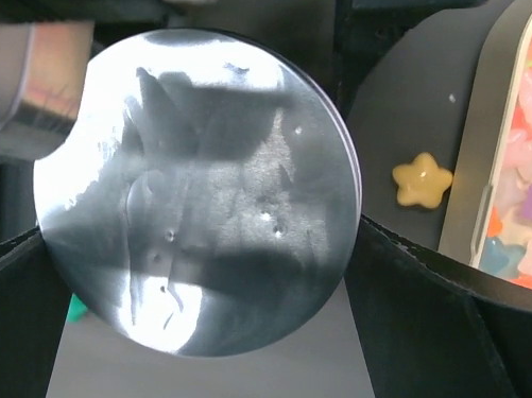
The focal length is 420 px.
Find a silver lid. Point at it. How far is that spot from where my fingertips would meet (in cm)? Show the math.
Where the fingertips would meet: pixel (211, 211), depth ≈ 14.9 cm
Silver lid: pixel (199, 193), depth ≈ 10.2 cm
Ahead = object depth - fingertip depth = 10.2 - 14.9 = -4.7 cm
Right of the fingertips ≈ -0.2 cm
Down from the fingertips ≈ -1.1 cm
Distance = sqrt(ahead^2 + right^2 + down^2) = sqrt((-4.7)^2 + (-0.2)^2 + (-1.1)^2) = 4.8 cm
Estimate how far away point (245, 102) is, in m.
0.10
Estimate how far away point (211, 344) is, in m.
0.10
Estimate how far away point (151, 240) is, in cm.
10.6
